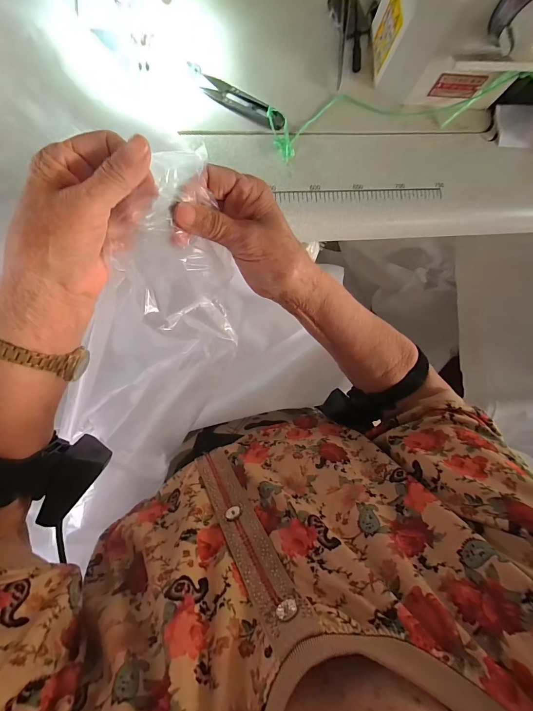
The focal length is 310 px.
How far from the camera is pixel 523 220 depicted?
388 mm

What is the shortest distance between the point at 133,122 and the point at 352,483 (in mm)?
403

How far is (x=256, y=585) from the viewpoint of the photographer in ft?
0.689

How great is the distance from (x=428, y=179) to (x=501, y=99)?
131 millimetres

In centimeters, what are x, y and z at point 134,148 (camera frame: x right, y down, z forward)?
(-8.0, -12.5, 18.8)

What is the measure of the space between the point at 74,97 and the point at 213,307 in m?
0.248

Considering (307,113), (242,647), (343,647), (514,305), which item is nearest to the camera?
(343,647)

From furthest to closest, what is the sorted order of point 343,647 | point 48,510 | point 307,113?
1. point 307,113
2. point 48,510
3. point 343,647

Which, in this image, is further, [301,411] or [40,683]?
[301,411]

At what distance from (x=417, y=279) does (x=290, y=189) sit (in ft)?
1.780

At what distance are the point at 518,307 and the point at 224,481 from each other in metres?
0.579

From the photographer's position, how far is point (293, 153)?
1.099 ft

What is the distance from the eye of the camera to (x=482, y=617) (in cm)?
15.8

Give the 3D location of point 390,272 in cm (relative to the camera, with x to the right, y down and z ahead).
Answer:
(32.7, -21.8, 82.3)

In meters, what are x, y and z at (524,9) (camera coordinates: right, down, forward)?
(0.216, -0.289, 0.260)

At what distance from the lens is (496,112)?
1.210ft

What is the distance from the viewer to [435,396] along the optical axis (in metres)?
0.303

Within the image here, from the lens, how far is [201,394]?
0.330m

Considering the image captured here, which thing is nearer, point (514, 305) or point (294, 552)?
point (294, 552)

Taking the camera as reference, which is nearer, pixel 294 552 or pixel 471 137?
pixel 294 552

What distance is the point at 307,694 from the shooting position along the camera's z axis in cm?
15.2

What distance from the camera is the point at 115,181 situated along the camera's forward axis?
18.6 centimetres

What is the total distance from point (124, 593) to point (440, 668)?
0.200m
